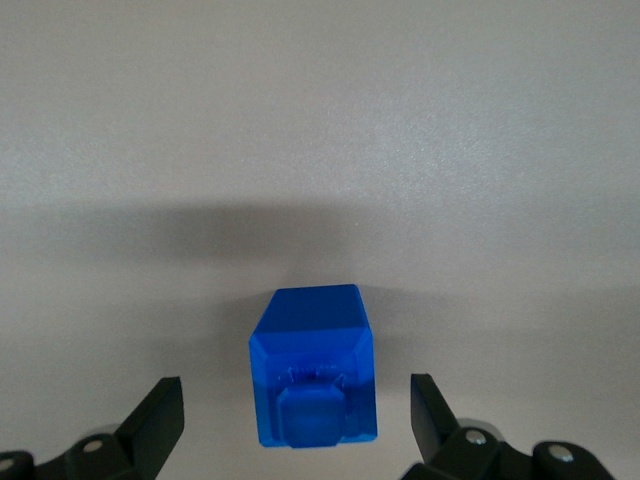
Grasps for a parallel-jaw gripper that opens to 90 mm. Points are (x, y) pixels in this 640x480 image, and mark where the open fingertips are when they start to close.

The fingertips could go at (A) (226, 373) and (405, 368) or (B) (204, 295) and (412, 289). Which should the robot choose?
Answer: A

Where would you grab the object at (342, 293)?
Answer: [[234, 369], [396, 358]]

